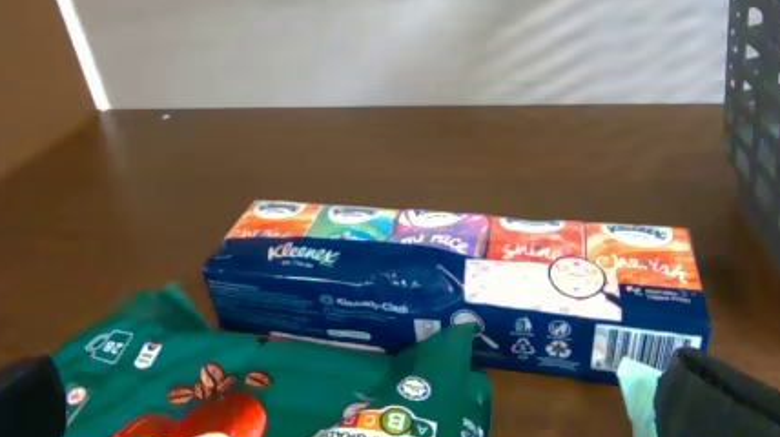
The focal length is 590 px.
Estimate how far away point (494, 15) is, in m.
0.580
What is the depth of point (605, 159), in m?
0.497
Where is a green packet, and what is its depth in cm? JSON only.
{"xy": [217, 417], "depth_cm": 22.9}
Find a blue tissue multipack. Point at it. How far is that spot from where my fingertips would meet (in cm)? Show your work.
Where the fingertips would meet: pixel (366, 386), depth ≈ 9.5 cm
Blue tissue multipack: pixel (574, 292), depth ≈ 28.6 cm
Ahead = object depth − fingertip depth = 28.6 − 9.5 = 19.1 cm
Right of the fingertips ≈ 9.9 cm
Down from the fingertips ≈ 2.2 cm
Straight-line distance = √(ahead² + right² + down²) = √(19.1² + 9.9² + 2.2²) = 21.6 cm
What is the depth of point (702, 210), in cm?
41.8
